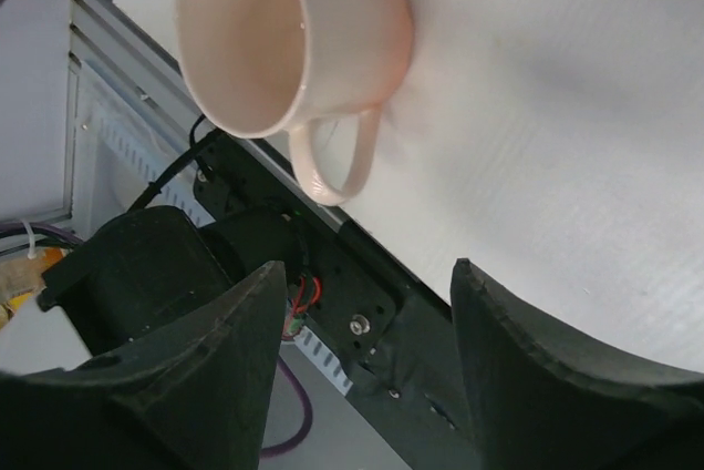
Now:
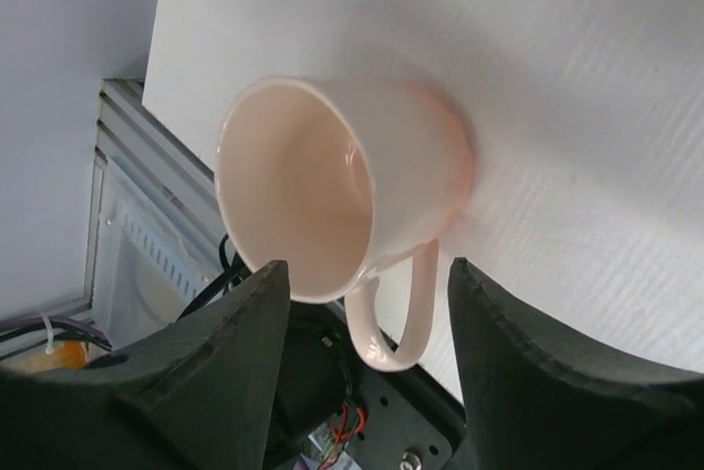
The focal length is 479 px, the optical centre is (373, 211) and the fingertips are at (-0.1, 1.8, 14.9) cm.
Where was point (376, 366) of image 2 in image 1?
[320, 200]
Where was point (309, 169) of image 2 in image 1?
[265, 39]
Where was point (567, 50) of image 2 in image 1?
out of view
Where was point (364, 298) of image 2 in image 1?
[307, 139]
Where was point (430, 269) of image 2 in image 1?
[372, 130]
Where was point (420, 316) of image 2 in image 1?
[360, 164]
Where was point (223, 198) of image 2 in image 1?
[185, 65]
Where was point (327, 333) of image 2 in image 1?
[286, 210]
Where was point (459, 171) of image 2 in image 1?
[400, 39]
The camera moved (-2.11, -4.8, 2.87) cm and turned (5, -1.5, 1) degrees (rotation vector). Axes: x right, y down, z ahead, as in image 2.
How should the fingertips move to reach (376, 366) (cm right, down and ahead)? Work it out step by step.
In image 1: (320, 200)
Lens distortion: small
With the camera's turn undone = (320, 200) rotated by (-5, 1.5, -1) degrees = (333, 243)
Shift in y = 243 - 366 = -123 px
Pixels from centre = 243 - 211 = 32 px
Depth = (focal length · move down - pixels from centre · move ahead) / shift = (479 · (-4.8) - 32 · 2.87) / (-123) = (-2299.2 - 91.84) / (-123) = -2391.04 / (-123) = 19.4 cm
Right of the camera = (x - centre x) · depth / focal length = (376 - 373) · 19.4 / 479 = 0.1 cm
Down from the camera = (y - centre y) · depth / focal length = (366 - 211) · 19.4 / 479 = 6.3 cm
From the fingertips = (right, down, depth) - fingertips = (0.1, 6.3, 19.4) - (-0.1, 1.8, 14.9) = (0.2, 4.5, 4.5) cm
Between the fingers? no
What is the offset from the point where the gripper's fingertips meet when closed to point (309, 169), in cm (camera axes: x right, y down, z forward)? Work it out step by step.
In image 1: (265, 39)
Lens distortion: small
With the camera's turn undone = (265, 39) rotated by (-5, 1.5, -1) degrees = (278, 87)
Shift in y = 87 - 169 = -82 px
Pixels from centre = 87 - 211 = -124 px
Depth = (focal length · move down - pixels from centre · move ahead) / shift = (479 · (-4.8) - (-124) · 2.87) / (-82) = (-2299.2 - (-355.88)) / (-82) = -1943.32 / (-82) = 23.7 cm
Right of the camera = (x - centre x) · depth / focal length = (309 - 373) · 23.7 / 479 = -3.2 cm
Down from the camera = (y - centre y) · depth / focal length = (169 - 211) · 23.7 / 479 = -2.1 cm
From the fingertips = (right, down, depth) - fingertips = (-3.2, -2.1, 23.7) - (-0.1, 1.8, 14.9) = (-3.1, -3.9, 8.8) cm
Between the fingers? no
